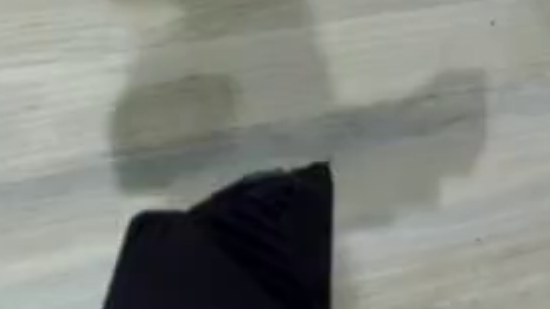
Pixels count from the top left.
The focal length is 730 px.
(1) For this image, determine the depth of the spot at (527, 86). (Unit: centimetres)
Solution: Around 39.2 cm.
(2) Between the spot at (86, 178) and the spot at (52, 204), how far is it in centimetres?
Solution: approx 2.0 cm
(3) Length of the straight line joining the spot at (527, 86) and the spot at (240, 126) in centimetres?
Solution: About 16.1 cm, straight-line.
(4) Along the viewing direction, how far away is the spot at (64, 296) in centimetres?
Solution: It's roughly 37.0 cm from the lens.
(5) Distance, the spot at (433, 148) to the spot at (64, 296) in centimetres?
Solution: 20.4 cm
